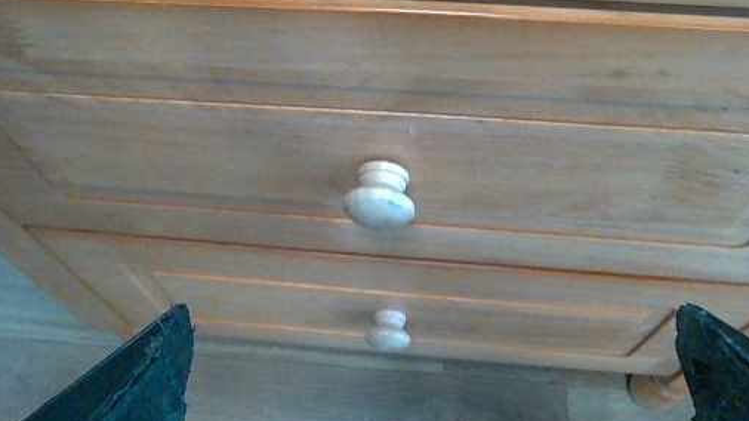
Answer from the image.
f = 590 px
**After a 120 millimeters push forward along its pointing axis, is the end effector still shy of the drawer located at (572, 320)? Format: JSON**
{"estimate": true}

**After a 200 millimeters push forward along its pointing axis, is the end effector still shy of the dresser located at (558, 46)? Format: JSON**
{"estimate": false}

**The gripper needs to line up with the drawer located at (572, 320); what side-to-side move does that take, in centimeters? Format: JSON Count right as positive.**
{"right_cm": 9.5}

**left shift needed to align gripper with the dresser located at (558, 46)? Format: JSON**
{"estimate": false}

